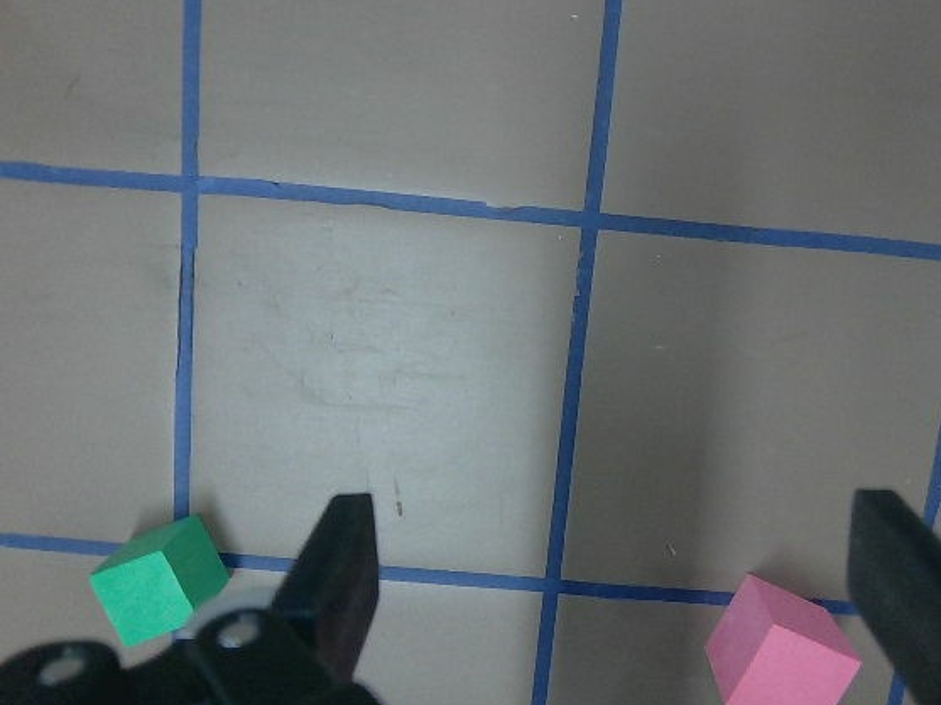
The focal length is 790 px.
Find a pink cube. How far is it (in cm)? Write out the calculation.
Location: (783, 660)
Edge pixels: (716, 628), (843, 691)
Size in pixels = √((843 - 716)² + (691 - 628)²) = 142 px
Real size ≈ 8.2 cm
Depth = focal length · real size / size in pixels = 790 · 8.2 / 142 = 45.6 cm
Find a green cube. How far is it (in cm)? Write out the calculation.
Location: (166, 570)
Edge pixels: (138, 536), (181, 624)
Size in pixels = √((181 - 138)² + (624 - 536)²) = 98 px
Real size ≈ 6.0 cm
Depth = focal length · real size / size in pixels = 790 · 6.0 / 98 = 48.4 cm
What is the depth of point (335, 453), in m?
0.489
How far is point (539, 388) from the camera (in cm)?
48.6
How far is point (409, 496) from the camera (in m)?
0.495
